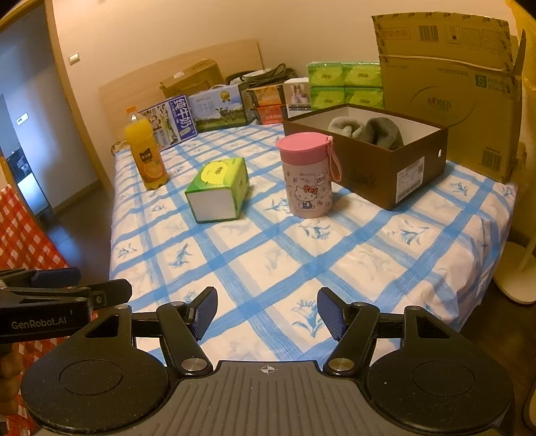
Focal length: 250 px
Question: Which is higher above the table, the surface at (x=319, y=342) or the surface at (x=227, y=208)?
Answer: It's the surface at (x=227, y=208).

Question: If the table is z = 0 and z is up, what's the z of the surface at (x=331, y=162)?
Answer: Its height is 91 millimetres.

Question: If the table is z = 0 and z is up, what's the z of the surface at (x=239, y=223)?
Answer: Its height is 0 millimetres.

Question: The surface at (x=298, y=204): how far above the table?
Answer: Its height is 27 millimetres.

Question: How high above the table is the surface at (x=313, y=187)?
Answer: Its height is 60 millimetres.

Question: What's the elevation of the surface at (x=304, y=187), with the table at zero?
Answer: It's 62 millimetres up.

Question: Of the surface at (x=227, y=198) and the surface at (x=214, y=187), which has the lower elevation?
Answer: The surface at (x=227, y=198) is lower.

